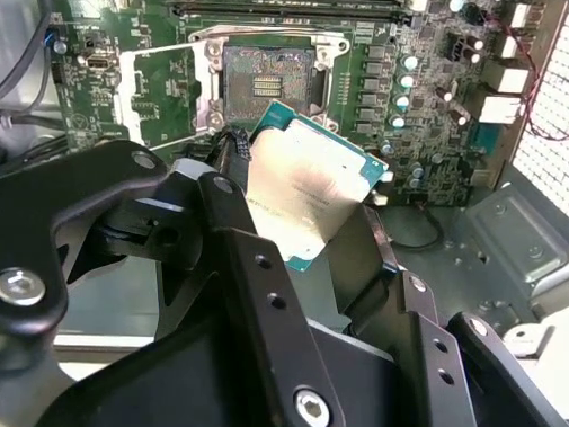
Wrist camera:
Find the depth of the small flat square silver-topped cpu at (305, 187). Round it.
It's 0.16 m away.
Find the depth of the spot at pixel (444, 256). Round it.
It's 0.31 m away.
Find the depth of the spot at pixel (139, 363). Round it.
It's 0.07 m away.
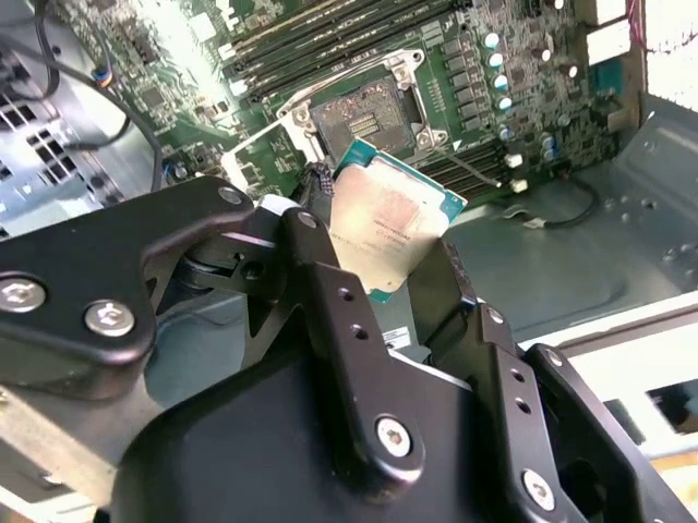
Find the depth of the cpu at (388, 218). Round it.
It's 0.15 m away.
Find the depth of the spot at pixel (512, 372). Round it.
It's 0.10 m away.
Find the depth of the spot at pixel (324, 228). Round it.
It's 0.12 m away.
